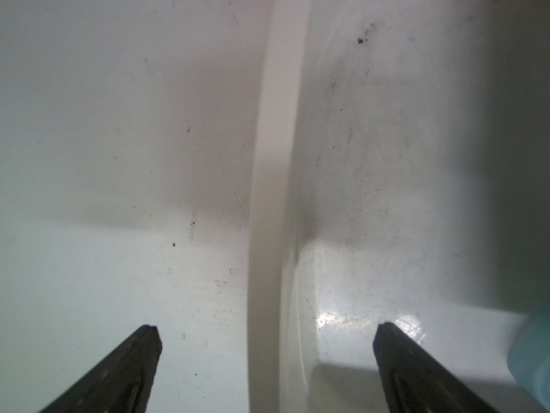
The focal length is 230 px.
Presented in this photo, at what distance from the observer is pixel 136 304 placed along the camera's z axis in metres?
0.144

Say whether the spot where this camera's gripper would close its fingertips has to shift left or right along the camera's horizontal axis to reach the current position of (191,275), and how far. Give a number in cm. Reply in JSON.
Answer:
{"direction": "left", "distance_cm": 4.9}

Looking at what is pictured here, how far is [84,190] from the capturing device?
13.3 cm

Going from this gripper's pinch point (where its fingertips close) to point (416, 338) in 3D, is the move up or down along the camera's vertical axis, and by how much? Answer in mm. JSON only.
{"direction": "down", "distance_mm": 27}

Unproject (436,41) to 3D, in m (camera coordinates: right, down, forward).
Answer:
(0.082, -0.079, 0.119)

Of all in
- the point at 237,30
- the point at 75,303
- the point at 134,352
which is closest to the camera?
the point at 134,352

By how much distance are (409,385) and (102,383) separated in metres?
0.093

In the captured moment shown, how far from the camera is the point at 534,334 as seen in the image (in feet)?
0.468

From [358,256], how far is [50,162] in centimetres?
18.8

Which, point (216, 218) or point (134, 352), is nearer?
point (134, 352)

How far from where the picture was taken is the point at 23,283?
0.469 ft

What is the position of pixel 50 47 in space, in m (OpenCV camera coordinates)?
(-0.122, -0.081, 0.121)

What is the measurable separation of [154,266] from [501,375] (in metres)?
0.225

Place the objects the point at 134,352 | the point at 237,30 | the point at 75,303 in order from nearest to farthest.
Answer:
the point at 134,352, the point at 237,30, the point at 75,303

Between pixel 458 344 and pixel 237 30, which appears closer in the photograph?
pixel 237 30

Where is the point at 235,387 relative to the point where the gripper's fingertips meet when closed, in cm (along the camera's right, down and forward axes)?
(-2.4, 6.2, 5.8)

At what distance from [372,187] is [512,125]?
77mm

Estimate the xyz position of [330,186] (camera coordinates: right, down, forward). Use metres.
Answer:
(0.031, -0.011, 0.132)

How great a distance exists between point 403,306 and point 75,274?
0.667 ft

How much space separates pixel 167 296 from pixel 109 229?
52 millimetres

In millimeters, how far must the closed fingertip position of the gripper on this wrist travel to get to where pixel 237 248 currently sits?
54

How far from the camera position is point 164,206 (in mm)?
134

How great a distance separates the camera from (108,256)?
0.139 metres

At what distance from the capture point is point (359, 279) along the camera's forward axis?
5.54 inches

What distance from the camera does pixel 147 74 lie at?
12.3cm

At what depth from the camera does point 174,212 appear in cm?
13.5
